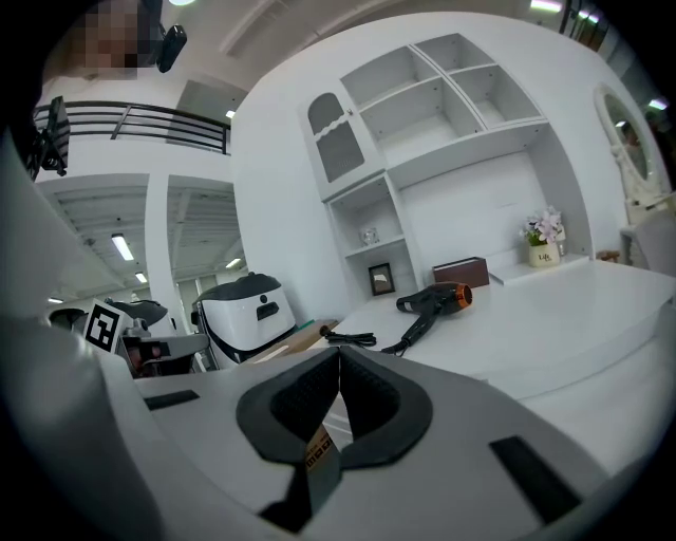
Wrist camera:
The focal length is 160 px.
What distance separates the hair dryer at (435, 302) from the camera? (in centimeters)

36 cm.

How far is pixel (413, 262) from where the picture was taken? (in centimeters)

53 cm.

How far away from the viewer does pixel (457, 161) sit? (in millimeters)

506 mm.

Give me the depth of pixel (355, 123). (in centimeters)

53 cm.

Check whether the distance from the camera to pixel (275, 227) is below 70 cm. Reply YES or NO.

NO.

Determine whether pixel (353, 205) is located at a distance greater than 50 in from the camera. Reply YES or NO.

NO.

